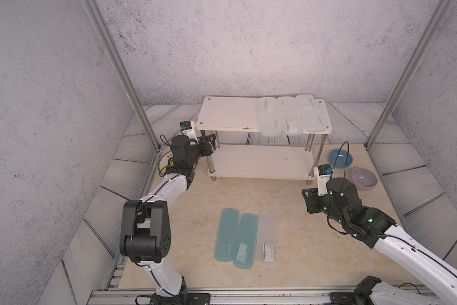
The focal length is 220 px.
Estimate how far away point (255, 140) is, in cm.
125.4
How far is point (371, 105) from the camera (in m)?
1.091
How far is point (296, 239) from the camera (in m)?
0.901
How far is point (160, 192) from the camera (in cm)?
56.3
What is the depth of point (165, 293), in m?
0.611
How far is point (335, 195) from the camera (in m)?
0.562
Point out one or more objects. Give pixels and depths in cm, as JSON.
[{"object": "white two-tier shelf", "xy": [235, 144], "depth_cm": 127.6}, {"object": "blue ceramic bowl", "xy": [339, 158], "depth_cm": 113.2}, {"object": "teal pencil case", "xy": [226, 239], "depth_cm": 89.0}, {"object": "purple ceramic bowl", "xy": [363, 179], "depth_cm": 105.3}]
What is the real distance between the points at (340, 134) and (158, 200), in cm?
102.5
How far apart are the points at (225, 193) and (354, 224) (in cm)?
62.5
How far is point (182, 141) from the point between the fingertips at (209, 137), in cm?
21.0
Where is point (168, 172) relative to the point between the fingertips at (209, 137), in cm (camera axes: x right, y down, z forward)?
-8.4, 13.4, -22.4
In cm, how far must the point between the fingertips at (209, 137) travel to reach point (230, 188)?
27.8
